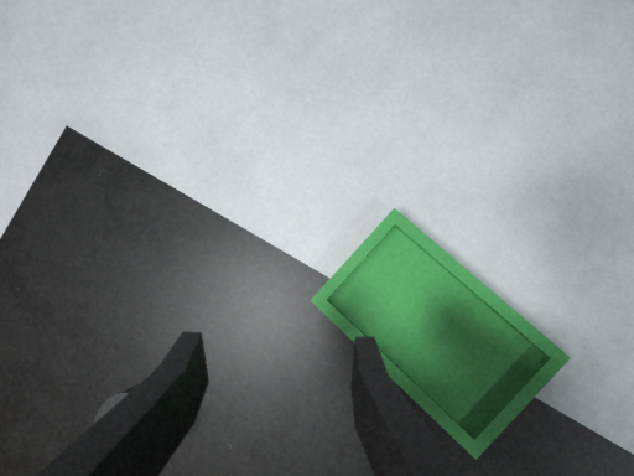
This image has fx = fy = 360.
Going by depth from the camera, is the tray @ (440, 332) the nearer one relative to the surface at (67, 190)? (Y/N)
Answer:
Y
Camera-to-surface at (328, 158) range? Roughly is fine. Tell me briefly.
Answer:
Estimated at 10 in.
Estimate the camera's range to the surface at (313, 244). Roughly is fine. Tell me briefly.
Answer:
Roughly 9 in from the viewpoint.
need distance the tray @ (440, 332) to the surface at (254, 215)
Roughly is fine. Tell me briefly.
Answer:
Estimated: 6 in.
Checking: how far is the surface at (254, 215) from my camera right now? Roughly is fine. Answer in a sentence.
Answer:
The camera is 10 in from the surface at (254, 215).
How far does the surface at (176, 267) lie from the point of view of this shot? Roughly is fine. Answer in a sentence.
Answer:
That's 10 in.
Does the surface at (386, 193) fall at a range of less than 13 in from the camera? (Y/N)
Answer:
Y
